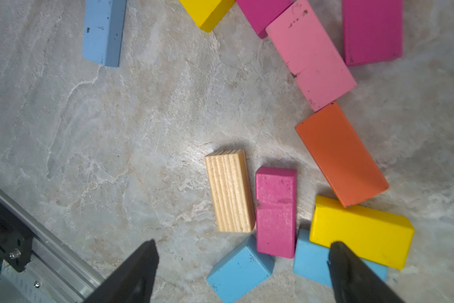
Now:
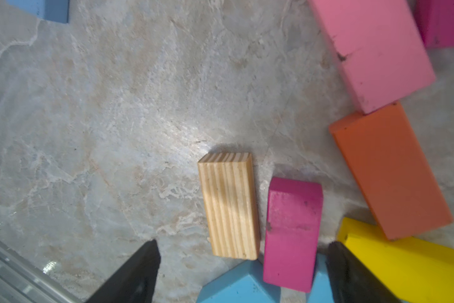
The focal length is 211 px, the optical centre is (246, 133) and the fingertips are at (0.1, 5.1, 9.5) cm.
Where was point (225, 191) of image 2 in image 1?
[224, 177]
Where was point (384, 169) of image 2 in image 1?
[333, 151]
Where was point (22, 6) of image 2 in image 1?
[91, 59]
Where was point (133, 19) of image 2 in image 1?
[161, 61]
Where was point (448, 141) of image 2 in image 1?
[383, 129]
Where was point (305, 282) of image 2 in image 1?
[289, 248]
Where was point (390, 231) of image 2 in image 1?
[344, 199]
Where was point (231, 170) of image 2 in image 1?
[228, 160]
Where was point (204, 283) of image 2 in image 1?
[214, 263]
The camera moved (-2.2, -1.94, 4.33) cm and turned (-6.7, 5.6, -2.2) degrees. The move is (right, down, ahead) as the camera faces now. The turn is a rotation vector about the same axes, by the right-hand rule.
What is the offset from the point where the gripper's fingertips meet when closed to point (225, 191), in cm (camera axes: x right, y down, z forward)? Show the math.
In image 1: (224, 177)
Lens distortion: small
Without the rotation = (224, 177) rotated by (6.7, -5.6, 2.2) degrees = (202, 151)
Disparity in y = 151 - 191 = -40 px
Pixels from centre = 151 - 133 = 18 px
Depth = (focal length * move down - pixels from centre * move ahead) / disparity = (211 * (-1.94) - 18 * 4.33) / (-40) = (-409.34 - 77.94) / (-40) = -487.28 / (-40) = 12.2 cm
Right of the camera: about -1.3 cm
Down from the camera: about 3.1 cm
Offset = (right, down, depth) - fingertips = (-1.3, 3.1, 12.2) - (0.1, 5.1, 9.5) = (-1.4, -2.0, 2.7) cm
Is that point where the fingertips would close? no
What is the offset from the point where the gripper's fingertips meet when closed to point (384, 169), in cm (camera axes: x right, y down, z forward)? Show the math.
In image 1: (333, 151)
Lens distortion: small
Without the rotation = (333, 151) rotated by (6.7, -5.6, 2.2) degrees = (309, 129)
Disparity in x = 309 - 384 = -75 px
Pixels from centre = 309 - 246 = 63 px
Depth = (focal length * move right - pixels from centre * move ahead) / disparity = (211 * (-2.2) - 63 * 4.33) / (-75) = (-464.2 - 272.79) / (-75) = -736.99 / (-75) = 9.8 cm
Right of the camera = (x - centre x) * depth / focal length = (384 - 246) * 9.8 / 211 = 6.4 cm
Down from the camera = (y - centre y) * depth / focal length = (169 - 133) * 9.8 / 211 = 1.7 cm
Offset = (right, down, depth) - fingertips = (6.4, 1.7, 9.8) - (0.1, 5.1, 9.5) = (6.3, -3.4, 0.3) cm
Is that point where the fingertips would close? no
